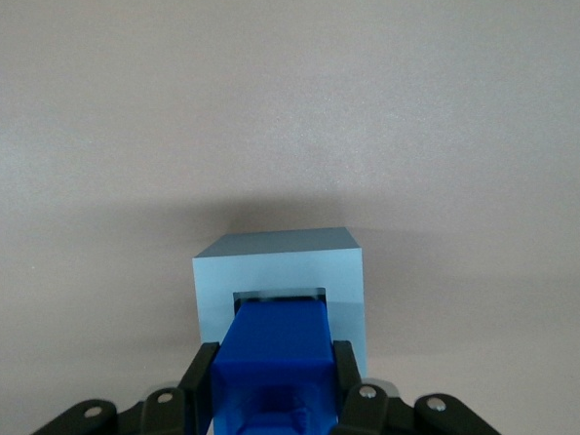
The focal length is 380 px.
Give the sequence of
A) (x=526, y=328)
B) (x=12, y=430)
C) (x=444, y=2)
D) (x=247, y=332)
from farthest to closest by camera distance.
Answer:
(x=12, y=430) → (x=526, y=328) → (x=444, y=2) → (x=247, y=332)

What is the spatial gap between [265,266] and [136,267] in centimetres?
13.2

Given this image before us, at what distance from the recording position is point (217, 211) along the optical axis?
27.8cm

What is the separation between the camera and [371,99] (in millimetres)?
264

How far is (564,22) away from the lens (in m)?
0.25

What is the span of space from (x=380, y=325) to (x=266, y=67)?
207 millimetres

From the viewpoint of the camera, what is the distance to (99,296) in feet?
0.95

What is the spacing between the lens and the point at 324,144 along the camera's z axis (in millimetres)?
269

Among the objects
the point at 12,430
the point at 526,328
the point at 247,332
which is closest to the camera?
the point at 247,332

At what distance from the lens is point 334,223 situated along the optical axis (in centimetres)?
27.6

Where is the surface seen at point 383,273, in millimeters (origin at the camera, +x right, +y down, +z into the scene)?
(70, 42, 279)

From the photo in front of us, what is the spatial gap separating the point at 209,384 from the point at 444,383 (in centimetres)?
23.0

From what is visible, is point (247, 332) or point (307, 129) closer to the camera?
point (247, 332)

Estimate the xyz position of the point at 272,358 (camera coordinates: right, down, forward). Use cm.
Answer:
(-0.6, 5.2, 13.8)

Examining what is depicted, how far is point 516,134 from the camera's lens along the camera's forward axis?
10.37 inches

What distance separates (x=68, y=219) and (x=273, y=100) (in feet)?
0.57

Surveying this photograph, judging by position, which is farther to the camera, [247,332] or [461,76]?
[461,76]

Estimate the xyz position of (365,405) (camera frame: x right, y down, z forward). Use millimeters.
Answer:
(20, 50, 99)

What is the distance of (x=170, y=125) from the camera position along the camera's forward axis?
27.1cm

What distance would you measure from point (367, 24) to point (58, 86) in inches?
8.73

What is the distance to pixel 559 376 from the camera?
0.28 m

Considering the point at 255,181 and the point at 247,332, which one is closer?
the point at 247,332

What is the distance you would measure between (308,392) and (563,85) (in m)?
0.27
